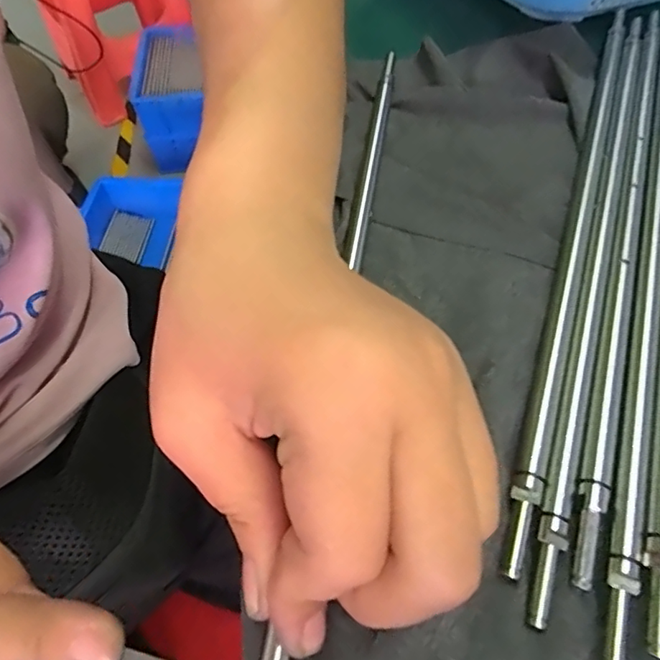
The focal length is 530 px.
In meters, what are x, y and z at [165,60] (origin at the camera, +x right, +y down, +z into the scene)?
(-0.350, -0.570, 1.098)

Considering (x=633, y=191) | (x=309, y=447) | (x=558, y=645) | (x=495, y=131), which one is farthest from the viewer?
(x=495, y=131)

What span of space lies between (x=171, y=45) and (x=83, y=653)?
1.207m

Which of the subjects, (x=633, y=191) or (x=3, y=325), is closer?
(x=633, y=191)

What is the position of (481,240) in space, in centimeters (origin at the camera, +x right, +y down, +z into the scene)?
(5.6, -3.3, 19.8)

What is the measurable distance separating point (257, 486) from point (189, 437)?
21 millimetres

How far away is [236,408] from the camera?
0.125m

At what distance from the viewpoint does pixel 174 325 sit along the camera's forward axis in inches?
5.23

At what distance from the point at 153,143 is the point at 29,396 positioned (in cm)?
103.2

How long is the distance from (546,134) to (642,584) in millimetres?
177

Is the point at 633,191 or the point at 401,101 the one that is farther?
the point at 401,101

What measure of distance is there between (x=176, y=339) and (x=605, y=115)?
0.659ft

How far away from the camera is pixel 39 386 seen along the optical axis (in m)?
0.276

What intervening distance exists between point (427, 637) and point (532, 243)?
0.442 ft

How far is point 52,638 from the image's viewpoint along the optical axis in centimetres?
13.9

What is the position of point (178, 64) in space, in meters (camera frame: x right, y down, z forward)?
(-0.321, -0.557, 1.091)

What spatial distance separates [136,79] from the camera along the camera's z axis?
110.9cm

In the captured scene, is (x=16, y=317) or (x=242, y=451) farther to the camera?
(x=16, y=317)

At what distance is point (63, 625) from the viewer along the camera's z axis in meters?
0.140

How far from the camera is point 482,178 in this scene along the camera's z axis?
21.6cm

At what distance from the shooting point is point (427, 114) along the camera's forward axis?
23.8 centimetres

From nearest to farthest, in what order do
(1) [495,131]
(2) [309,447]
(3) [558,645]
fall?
(2) [309,447] < (3) [558,645] < (1) [495,131]

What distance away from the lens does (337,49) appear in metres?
0.212
